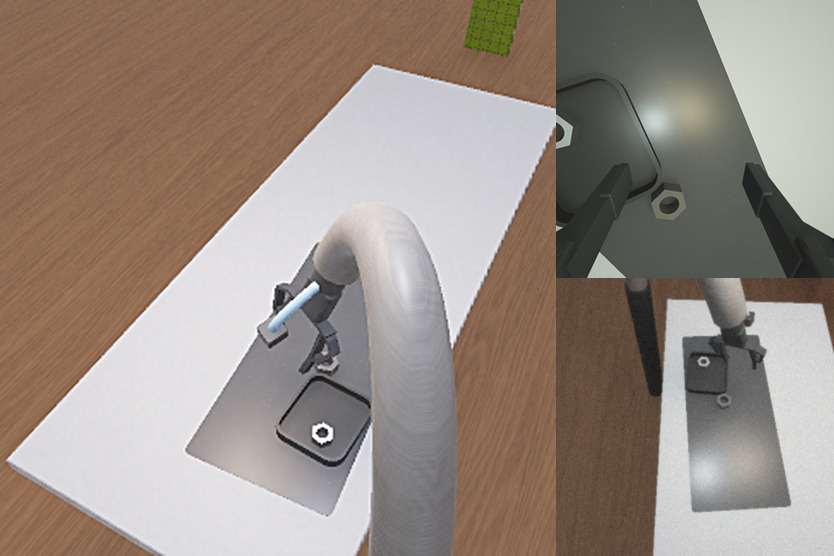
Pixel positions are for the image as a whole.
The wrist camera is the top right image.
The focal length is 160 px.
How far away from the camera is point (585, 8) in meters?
0.15

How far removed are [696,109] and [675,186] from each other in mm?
102

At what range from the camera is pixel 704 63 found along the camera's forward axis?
0.19m

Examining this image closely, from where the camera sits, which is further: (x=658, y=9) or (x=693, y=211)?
(x=693, y=211)

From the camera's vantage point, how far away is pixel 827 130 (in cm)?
26.8

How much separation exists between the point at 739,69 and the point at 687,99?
7.8cm

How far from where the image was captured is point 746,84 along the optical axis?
214mm

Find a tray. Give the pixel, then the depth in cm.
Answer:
(600, 142), 17.9 cm

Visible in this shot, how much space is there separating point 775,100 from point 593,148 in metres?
0.24

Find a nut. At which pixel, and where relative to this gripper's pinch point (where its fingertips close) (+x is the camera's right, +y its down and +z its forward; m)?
[669,208], offset (-0.030, 0.068, 0.106)

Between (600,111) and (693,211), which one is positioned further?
(693,211)

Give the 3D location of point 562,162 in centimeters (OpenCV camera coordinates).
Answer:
(-14.2, 2.5, 17.4)

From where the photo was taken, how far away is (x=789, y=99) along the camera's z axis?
23.6 cm

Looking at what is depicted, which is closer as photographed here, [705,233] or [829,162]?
[705,233]

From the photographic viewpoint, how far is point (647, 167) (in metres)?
0.20

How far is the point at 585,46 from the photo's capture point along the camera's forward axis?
0.525ft

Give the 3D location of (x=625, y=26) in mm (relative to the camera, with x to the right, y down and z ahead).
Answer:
(-70, -115, 165)

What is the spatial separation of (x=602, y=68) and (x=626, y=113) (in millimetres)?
51

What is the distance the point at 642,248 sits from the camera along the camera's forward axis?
0.737 feet
